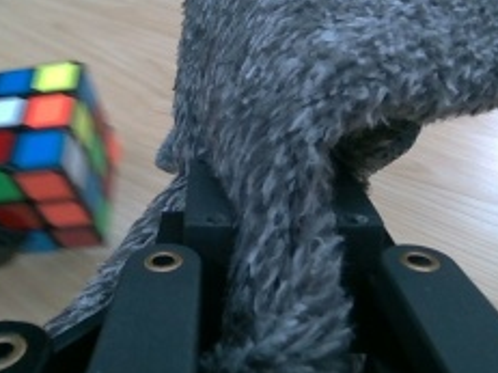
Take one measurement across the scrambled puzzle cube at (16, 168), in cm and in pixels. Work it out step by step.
True span ~ 6.6 cm
Edges: (16, 70), (16, 229)
Span in the image = 229 - 70 = 159 px
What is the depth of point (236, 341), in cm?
7.4
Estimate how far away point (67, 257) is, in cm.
24.7
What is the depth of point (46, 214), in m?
0.183
